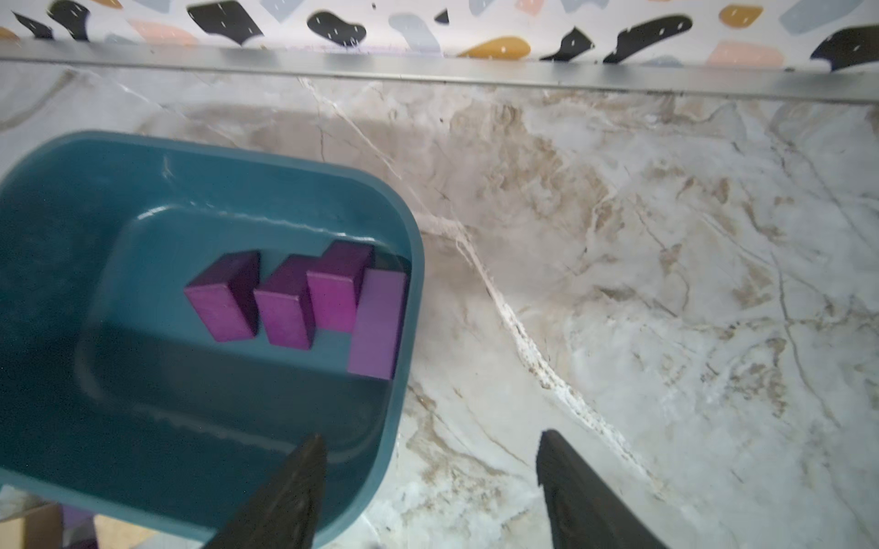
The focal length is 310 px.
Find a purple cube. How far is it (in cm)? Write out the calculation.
Position in the image: (218, 292)
Endpoints: (219, 341), (222, 256)
Apparent size = √((222 − 219)² + (341 − 256)²) = 85 px
True size ≈ 5.3 cm
Distance = focal length × true size / apparent size = 310 × 5.3 / 85 = 19.3 cm
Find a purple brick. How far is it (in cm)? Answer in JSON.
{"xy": [371, 359], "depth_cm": 18.2}
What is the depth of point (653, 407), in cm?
18.6
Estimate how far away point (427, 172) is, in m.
0.228
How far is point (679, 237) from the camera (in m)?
0.206
